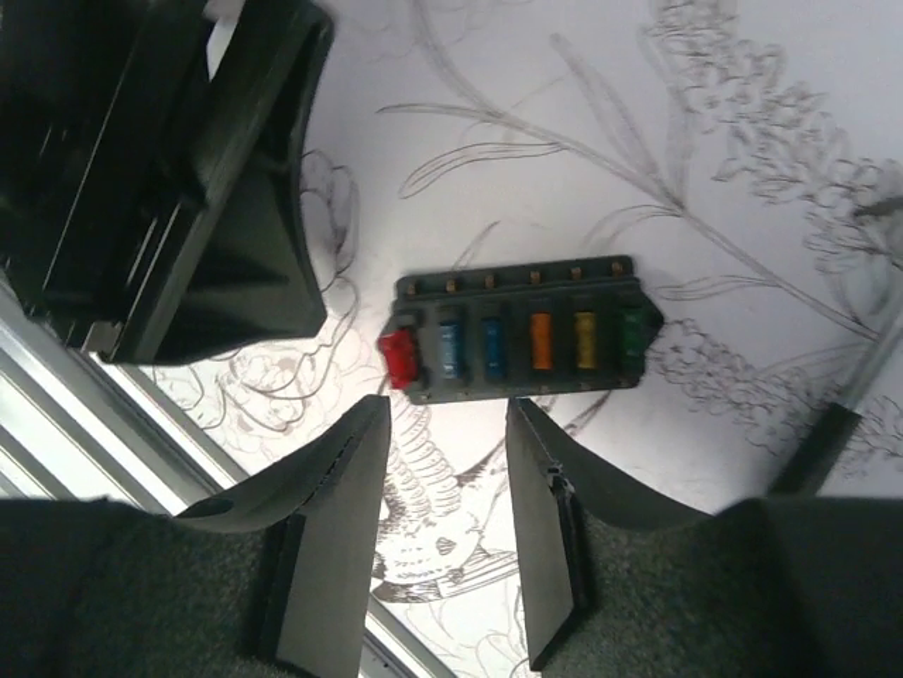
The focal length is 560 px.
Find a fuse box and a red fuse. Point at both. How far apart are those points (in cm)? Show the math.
Fuse box: at (572, 325), depth ≈ 20.0 cm
Red fuse: at (397, 346), depth ≈ 19.8 cm
Offset across the image ≈ 6.3 cm
Depth offset = 20.0 - 19.8 = 0.2 cm
Distance = √(offset across the image² + depth offset²) = √(6.3² + 0.2²) = 6.3 cm
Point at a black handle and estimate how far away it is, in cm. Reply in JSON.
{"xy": [804, 476], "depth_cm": 21.4}
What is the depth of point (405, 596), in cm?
25.4
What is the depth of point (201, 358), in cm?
16.4
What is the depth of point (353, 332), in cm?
23.6
